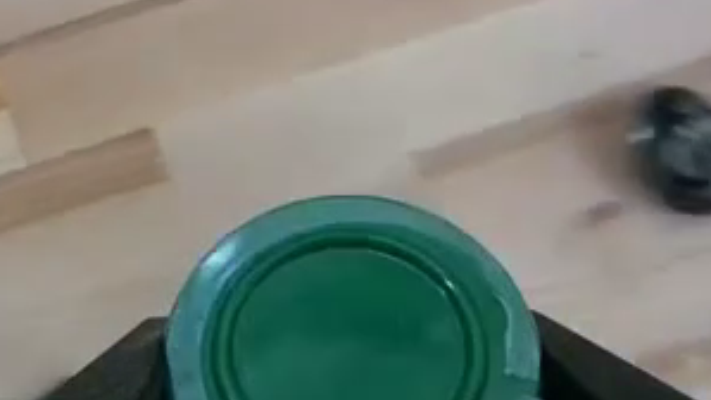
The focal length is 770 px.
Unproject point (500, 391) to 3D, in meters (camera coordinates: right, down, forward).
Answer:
(0.015, 0.020, 0.082)

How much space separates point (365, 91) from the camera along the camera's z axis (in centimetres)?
31.6

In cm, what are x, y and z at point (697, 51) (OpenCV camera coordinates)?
(14.2, -6.2, 34.2)

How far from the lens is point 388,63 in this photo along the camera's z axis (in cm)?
31.8

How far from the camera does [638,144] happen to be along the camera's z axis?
1.063 ft

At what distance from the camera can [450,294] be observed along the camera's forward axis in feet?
0.282

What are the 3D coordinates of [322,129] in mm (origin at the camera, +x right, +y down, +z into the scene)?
(-14, -28, 312)

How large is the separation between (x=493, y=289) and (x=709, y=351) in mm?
288

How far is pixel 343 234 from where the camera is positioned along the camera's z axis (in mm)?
89

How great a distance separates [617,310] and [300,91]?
0.519 ft

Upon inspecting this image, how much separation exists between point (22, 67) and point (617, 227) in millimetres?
250

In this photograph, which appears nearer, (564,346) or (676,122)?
(564,346)

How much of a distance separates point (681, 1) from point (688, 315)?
131mm

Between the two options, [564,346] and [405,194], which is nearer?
[564,346]

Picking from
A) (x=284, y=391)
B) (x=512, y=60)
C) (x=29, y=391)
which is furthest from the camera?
(x=512, y=60)

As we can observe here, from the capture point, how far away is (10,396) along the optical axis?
0.289 meters

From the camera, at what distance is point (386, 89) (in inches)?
12.48

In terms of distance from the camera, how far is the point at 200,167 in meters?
0.304

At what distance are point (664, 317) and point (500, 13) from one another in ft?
0.469

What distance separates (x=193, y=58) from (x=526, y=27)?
0.137 m

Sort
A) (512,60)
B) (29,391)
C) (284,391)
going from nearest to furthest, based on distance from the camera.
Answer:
(284,391), (29,391), (512,60)

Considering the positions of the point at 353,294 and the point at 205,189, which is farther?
the point at 205,189

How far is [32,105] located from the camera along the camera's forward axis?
0.293 meters
